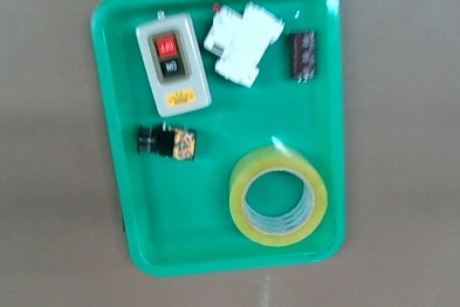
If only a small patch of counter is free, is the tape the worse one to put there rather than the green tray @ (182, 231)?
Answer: no
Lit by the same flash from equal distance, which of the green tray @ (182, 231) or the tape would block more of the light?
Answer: the green tray
